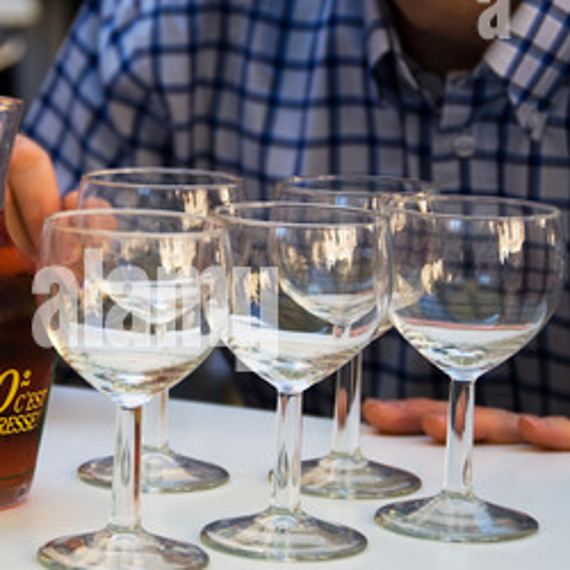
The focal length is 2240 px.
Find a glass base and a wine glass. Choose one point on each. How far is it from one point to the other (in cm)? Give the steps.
Glass base: pixel (121, 557), depth ≈ 86.5 cm
Wine glass: pixel (131, 354), depth ≈ 83.1 cm
Difference across the image ≈ 7.9 cm
Depth difference = 86.5 - 83.1 = 3.4 cm
Distance = sqrt(difference across the image^2 + depth difference^2) = sqrt(7.9^2 + 3.4^2) = 8.6 cm
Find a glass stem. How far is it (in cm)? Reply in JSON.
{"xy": [126, 470], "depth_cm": 86.9}
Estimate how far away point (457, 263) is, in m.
0.903
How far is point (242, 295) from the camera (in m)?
0.860
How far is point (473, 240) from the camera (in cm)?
90.2
